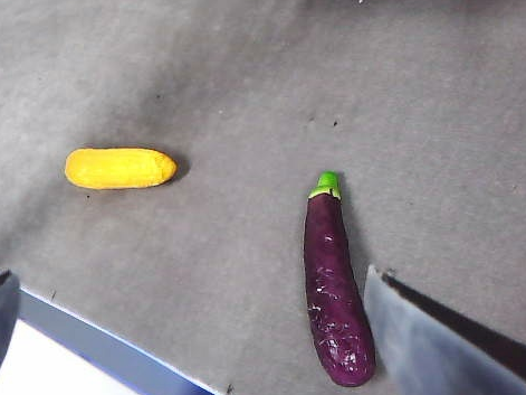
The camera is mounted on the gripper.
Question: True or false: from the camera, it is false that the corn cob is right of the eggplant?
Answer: true

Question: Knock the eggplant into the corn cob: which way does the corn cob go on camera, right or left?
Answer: left

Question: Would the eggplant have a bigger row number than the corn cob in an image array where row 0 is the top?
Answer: yes

